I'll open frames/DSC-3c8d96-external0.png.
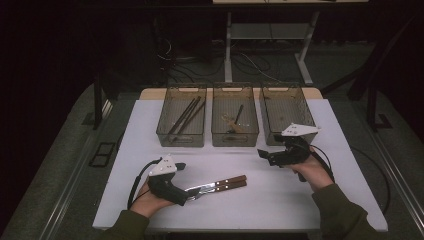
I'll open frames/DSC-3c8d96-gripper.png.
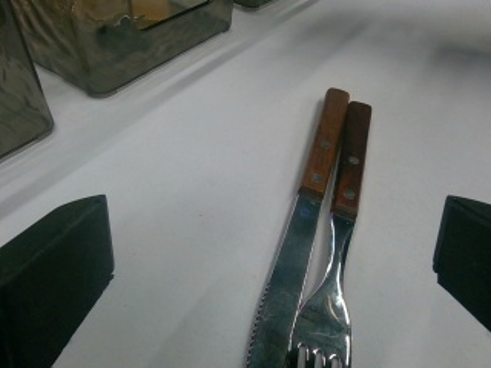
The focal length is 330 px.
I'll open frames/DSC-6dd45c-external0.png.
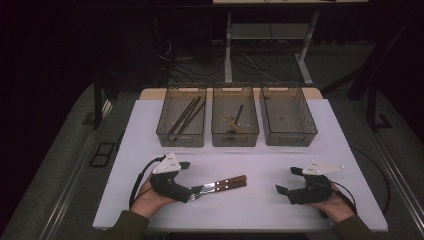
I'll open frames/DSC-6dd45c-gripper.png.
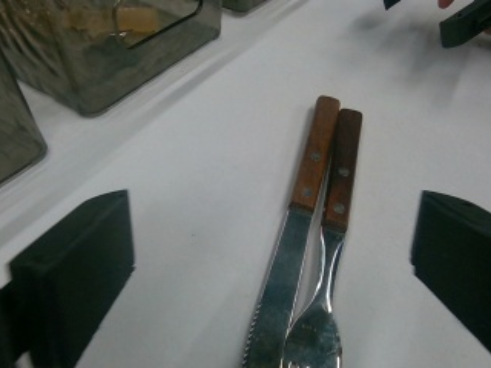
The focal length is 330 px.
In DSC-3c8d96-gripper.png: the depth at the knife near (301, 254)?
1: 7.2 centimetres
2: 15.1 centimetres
2: 15.1 centimetres
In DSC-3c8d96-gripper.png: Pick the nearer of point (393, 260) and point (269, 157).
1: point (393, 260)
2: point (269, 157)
1: point (393, 260)
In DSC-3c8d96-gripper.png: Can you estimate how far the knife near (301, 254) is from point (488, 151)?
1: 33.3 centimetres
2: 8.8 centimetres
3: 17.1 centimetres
3: 17.1 centimetres
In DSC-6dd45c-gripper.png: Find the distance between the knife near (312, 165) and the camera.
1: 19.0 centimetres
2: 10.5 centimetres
1: 19.0 centimetres
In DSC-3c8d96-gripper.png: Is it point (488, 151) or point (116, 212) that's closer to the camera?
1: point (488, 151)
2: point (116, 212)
2: point (116, 212)
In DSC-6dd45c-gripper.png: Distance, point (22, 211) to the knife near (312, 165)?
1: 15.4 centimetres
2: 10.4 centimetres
1: 15.4 centimetres
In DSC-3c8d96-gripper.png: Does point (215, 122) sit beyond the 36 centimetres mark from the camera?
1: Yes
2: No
2: No
